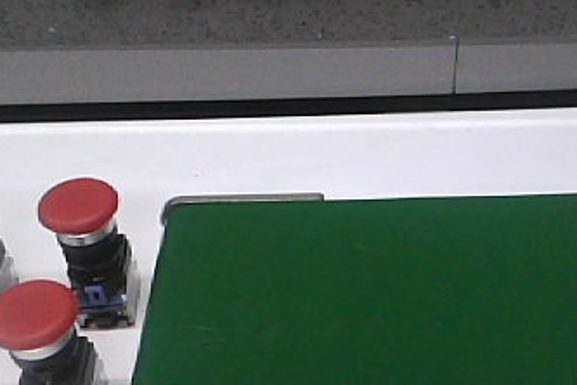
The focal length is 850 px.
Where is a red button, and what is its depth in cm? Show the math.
Pixel: (77, 207)
Edge pixels: (38, 206), (116, 206)
Size in the image = 116 - 38 = 78 px
True size: about 3.7 cm
Distance = focal length * true size / size in the image = 850 * 3.7 / 78 = 40.3 cm
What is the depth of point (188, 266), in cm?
38.9
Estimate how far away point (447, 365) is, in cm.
34.6
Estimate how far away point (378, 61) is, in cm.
56.0
